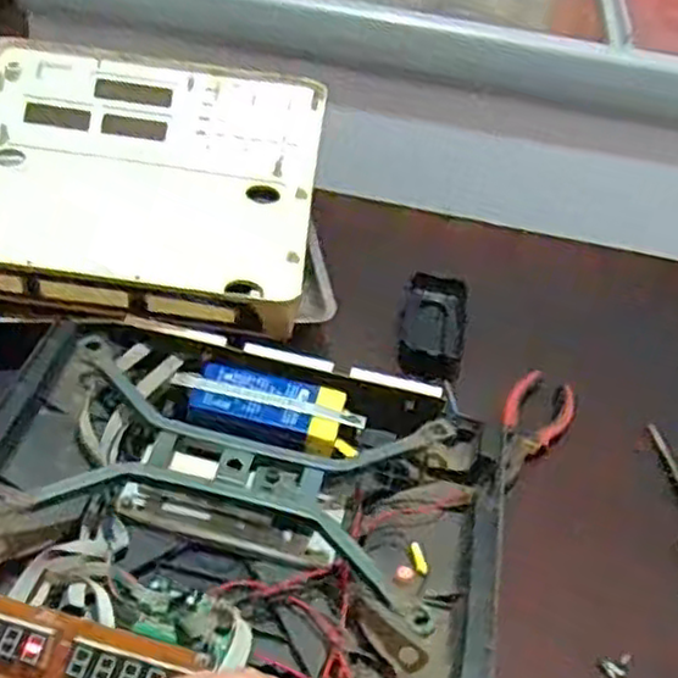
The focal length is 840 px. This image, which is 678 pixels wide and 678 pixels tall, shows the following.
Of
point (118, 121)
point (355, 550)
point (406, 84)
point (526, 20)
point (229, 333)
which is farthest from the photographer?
point (526, 20)

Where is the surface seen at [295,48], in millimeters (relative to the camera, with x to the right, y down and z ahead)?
(-79, -490, 1478)

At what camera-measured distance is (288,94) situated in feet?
2.813

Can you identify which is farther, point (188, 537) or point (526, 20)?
point (526, 20)

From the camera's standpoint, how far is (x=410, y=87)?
1522mm

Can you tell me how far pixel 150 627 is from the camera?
449 mm

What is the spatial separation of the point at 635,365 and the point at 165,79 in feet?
1.722

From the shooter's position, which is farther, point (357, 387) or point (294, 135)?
point (294, 135)

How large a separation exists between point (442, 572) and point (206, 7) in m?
1.200

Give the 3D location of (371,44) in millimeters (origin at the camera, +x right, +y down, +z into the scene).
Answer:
(48, -492, 1483)

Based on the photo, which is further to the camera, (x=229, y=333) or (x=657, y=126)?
(x=657, y=126)

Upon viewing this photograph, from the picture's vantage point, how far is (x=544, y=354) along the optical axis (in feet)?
2.525

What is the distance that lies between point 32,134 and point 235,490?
0.480 meters

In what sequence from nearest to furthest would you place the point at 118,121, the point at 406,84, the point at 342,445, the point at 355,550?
the point at 355,550
the point at 342,445
the point at 118,121
the point at 406,84

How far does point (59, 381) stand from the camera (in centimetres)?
56.8

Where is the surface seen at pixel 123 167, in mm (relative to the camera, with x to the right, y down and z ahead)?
(-212, -167, 821)

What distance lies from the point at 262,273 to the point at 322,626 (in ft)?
1.064

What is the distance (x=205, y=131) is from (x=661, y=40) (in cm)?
143.4

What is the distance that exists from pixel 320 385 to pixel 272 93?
1.272 feet

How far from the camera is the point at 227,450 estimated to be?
1.686 feet

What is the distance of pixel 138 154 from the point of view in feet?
2.732

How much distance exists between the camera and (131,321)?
60.7 centimetres

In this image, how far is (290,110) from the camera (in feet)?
2.799
